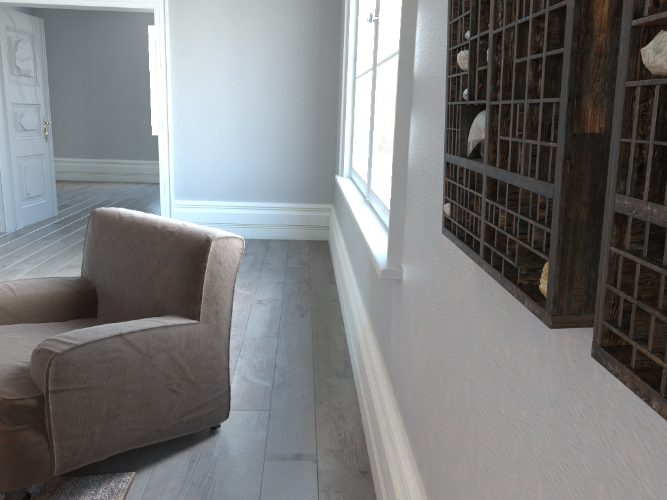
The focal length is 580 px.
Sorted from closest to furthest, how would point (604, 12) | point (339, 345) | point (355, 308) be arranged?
point (604, 12) → point (355, 308) → point (339, 345)

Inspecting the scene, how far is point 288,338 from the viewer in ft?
10.5

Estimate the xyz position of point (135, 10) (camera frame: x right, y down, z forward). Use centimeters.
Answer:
(-181, -215, 527)

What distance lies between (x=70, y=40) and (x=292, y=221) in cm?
575

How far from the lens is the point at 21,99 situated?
18.6 feet

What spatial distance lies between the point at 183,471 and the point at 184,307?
1.85 feet

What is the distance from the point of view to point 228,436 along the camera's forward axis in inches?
87.5

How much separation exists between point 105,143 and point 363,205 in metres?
7.58

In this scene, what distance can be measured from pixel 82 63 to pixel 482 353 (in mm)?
9549

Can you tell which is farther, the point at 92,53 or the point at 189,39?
the point at 92,53

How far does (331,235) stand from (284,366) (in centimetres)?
237

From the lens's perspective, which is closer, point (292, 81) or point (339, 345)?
point (339, 345)

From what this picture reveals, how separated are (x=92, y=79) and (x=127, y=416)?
8472mm

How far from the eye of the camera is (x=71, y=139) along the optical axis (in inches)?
364

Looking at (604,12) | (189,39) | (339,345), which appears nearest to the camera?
(604,12)

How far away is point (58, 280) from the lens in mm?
2349

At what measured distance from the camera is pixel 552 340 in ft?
2.31

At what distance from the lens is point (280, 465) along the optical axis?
80.8 inches

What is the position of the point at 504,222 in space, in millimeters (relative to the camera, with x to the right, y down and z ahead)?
(213, -29, 721)

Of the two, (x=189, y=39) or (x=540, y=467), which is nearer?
(x=540, y=467)

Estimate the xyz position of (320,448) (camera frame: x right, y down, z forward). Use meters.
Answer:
(-0.05, 0.76, 2.16)

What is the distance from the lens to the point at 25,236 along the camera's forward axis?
17.7ft

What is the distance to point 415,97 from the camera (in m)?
1.61
